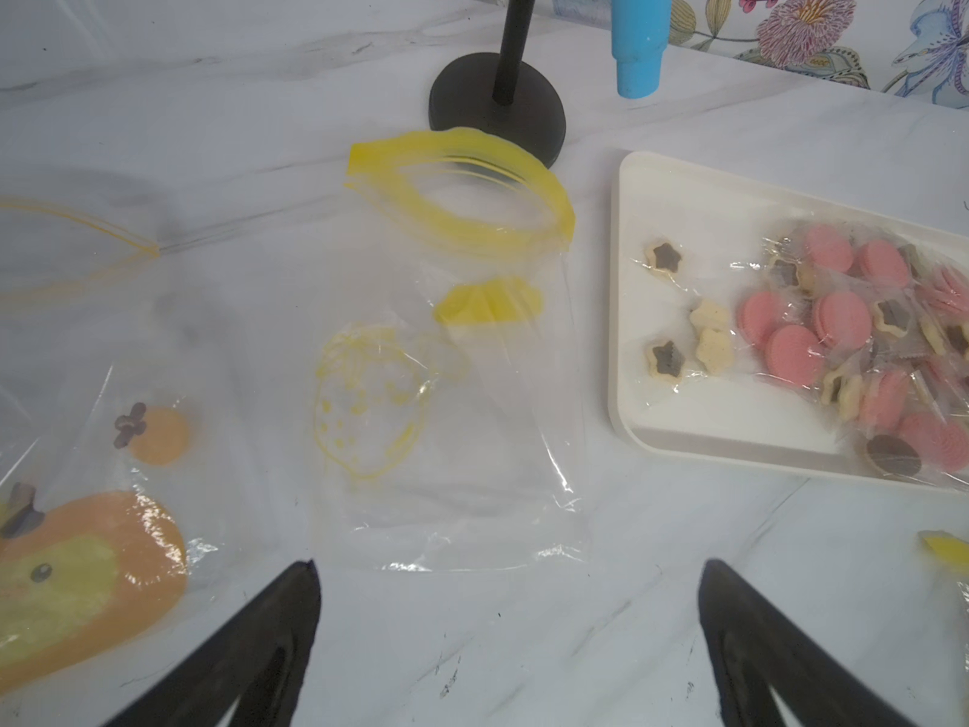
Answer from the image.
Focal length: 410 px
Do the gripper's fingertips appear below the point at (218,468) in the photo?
yes

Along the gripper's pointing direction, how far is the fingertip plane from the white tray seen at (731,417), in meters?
0.175 meters

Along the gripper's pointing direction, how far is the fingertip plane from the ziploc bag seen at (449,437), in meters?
0.140 meters

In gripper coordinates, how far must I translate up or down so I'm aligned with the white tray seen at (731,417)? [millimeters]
down by 79 millimeters

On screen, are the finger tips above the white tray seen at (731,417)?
no

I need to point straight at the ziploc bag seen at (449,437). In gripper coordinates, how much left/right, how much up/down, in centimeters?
left by 3.7 centimeters and down by 6.8 centimeters

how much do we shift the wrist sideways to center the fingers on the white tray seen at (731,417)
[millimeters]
right by 156 millimeters

